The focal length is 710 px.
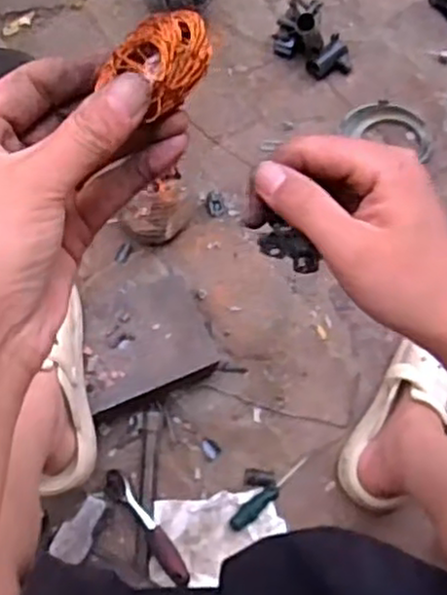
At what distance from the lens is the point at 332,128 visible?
3.183 feet

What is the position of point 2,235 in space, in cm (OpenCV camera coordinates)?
(-7.5, -2.1, 23.7)

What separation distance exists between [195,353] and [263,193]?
1.644 feet

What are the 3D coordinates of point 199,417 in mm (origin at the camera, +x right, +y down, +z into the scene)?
(-30, 141, 847)

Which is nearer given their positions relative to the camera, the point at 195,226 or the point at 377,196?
the point at 377,196

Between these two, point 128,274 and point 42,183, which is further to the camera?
point 128,274

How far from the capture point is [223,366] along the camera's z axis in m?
0.87

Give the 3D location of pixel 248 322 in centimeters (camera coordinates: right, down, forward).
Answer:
(3.0, 3.1, 88.9)

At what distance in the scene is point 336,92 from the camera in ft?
3.26

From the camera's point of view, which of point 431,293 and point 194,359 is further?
point 194,359

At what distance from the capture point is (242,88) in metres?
0.97

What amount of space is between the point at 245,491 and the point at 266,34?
0.62m

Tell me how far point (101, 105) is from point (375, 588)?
0.36 meters

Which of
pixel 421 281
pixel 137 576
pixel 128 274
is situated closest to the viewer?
pixel 421 281

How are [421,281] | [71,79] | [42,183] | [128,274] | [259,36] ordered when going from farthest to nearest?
[259,36] → [128,274] → [421,281] → [71,79] → [42,183]

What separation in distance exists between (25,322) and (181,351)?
1.824 ft

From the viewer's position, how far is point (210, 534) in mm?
798

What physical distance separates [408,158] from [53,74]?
0.515ft

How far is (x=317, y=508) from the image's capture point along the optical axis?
82.4 cm

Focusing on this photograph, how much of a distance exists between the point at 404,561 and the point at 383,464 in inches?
11.48

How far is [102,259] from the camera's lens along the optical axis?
2.921 feet

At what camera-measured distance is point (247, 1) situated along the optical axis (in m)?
1.03

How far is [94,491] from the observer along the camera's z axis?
0.79 metres
